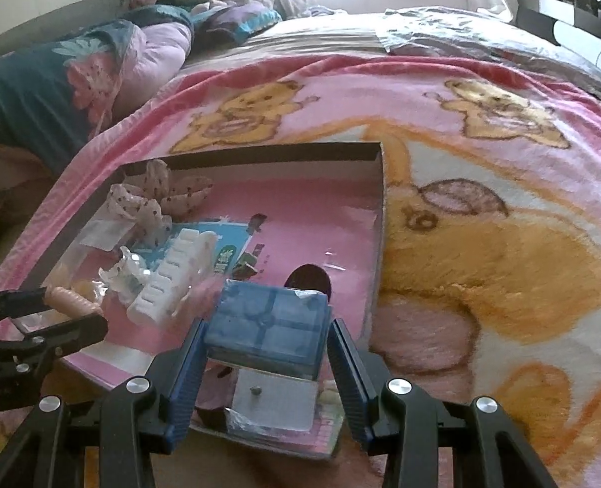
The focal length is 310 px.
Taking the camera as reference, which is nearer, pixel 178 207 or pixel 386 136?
pixel 178 207

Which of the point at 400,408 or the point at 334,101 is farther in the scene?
the point at 334,101

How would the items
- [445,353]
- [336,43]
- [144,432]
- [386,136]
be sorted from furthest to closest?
1. [336,43]
2. [386,136]
3. [445,353]
4. [144,432]

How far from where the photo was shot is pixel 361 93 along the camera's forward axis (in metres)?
0.400

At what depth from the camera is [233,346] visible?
100 mm

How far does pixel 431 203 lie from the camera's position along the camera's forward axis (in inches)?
9.18

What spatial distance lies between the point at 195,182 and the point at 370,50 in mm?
574

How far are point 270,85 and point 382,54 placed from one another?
0.941 ft

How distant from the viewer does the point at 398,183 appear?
25.7 centimetres

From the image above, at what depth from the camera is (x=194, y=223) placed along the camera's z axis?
10.22 inches

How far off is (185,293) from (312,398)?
9.6cm

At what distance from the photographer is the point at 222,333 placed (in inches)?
4.04

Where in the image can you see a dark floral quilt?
(20,106)

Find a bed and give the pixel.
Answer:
(371, 29)

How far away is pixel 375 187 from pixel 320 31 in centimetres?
94.6

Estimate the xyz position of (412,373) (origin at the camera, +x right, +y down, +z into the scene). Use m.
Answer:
(0.063, 0.070, 0.150)

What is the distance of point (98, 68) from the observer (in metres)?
0.402

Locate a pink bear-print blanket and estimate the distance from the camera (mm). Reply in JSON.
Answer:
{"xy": [521, 232], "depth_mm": 195}

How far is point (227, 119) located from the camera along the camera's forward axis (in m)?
0.416

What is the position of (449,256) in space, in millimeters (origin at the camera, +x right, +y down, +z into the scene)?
(104, 8, 196)
